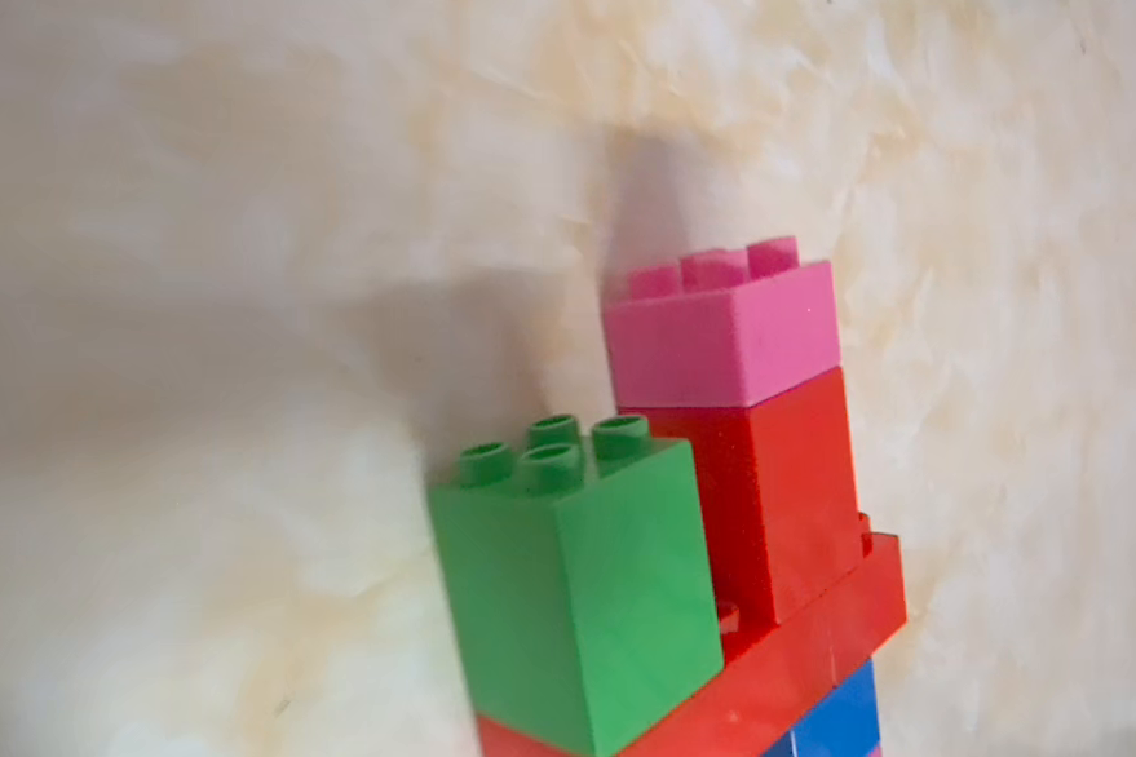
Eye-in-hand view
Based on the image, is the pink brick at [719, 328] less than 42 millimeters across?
Yep.
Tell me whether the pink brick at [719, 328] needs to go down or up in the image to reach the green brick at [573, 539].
Down.
